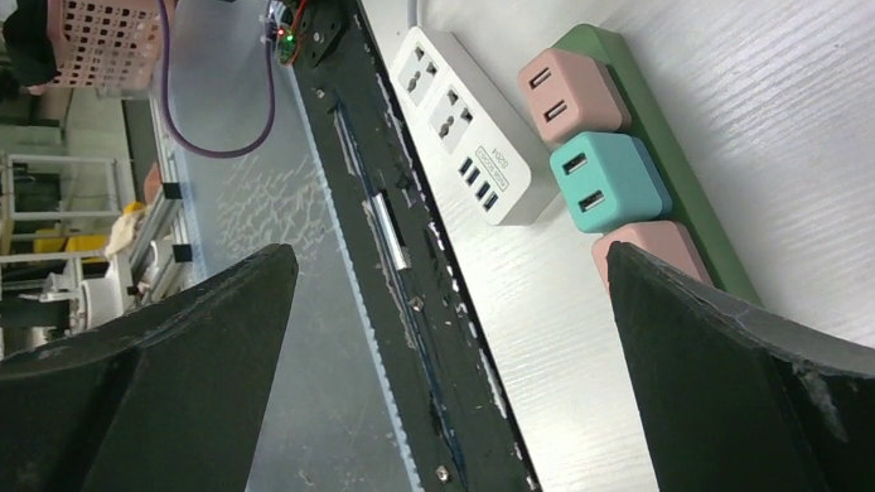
Query: Roughly how far is the teal plug near (610, 182) from the pink perforated basket near (105, 37) in the actual scene? (Unit: m)
Result: 0.911
Query: What's the grasp width for the socket near (494, 150)? (Unit: m)
Result: 0.052
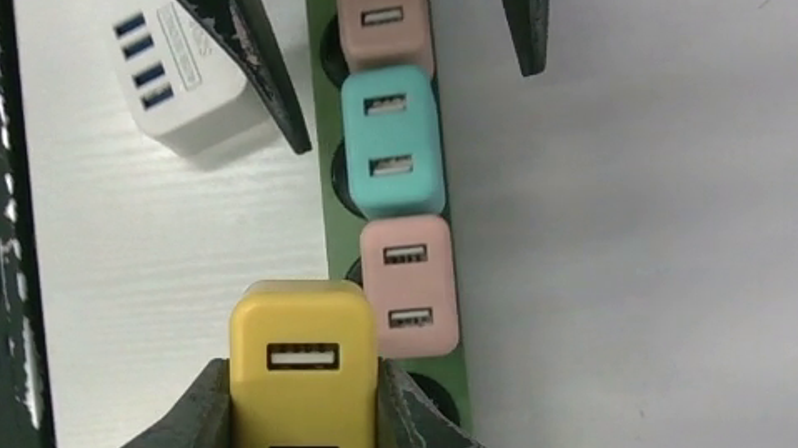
Query: What's the grasp width for the teal plug? (Unit: m)
Result: 0.027
